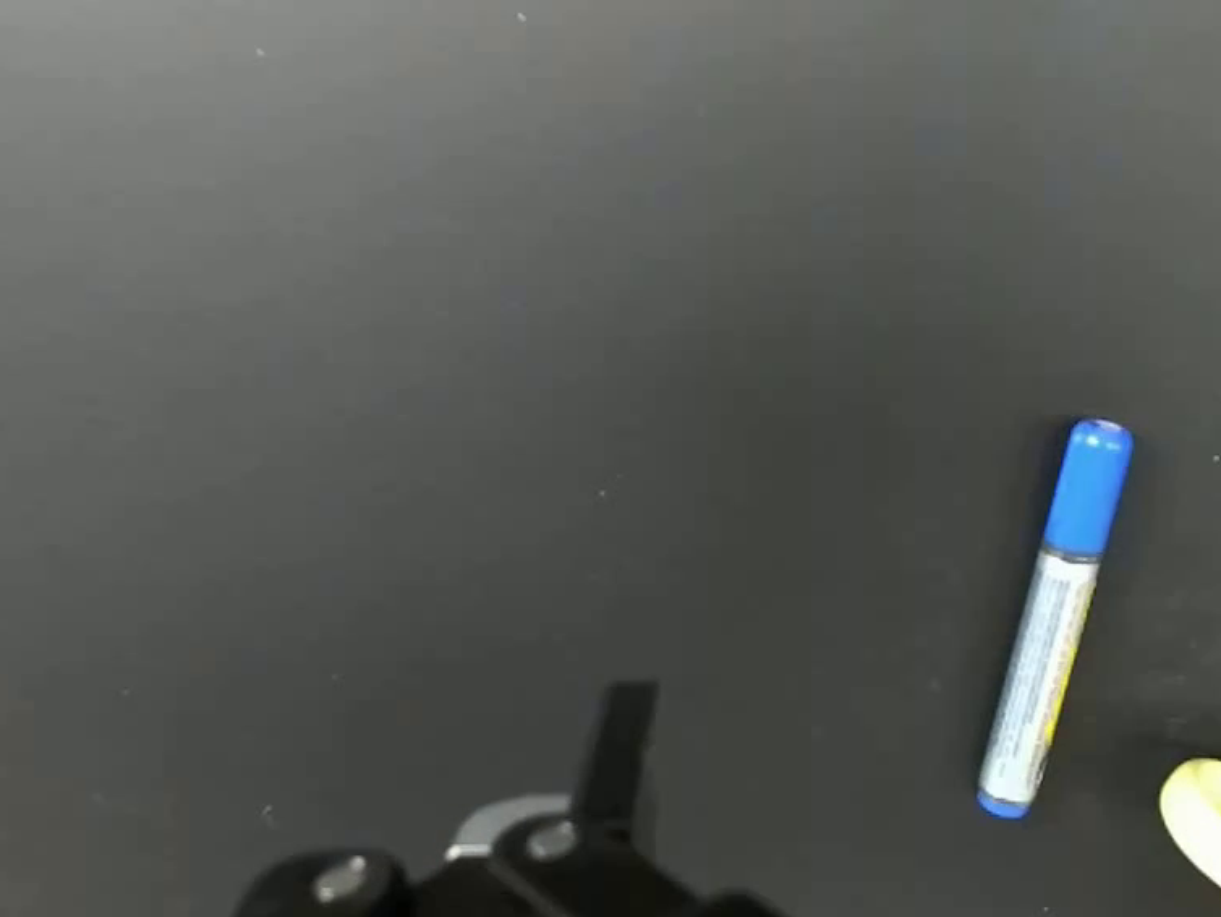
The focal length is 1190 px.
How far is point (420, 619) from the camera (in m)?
0.378
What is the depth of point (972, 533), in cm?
36.1
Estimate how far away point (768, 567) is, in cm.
36.7
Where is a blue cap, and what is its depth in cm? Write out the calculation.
Pixel: (1101, 443)
Edge pixels: (1070, 555), (1106, 422)
Span in the image = sqrt((1106 - 1070)**2 + (555 - 422)**2) = 138 px
Real span ~ 4.0 cm
Depth = focal length * real span / span in the image = 1190 * 4.0 / 138 = 34.5 cm
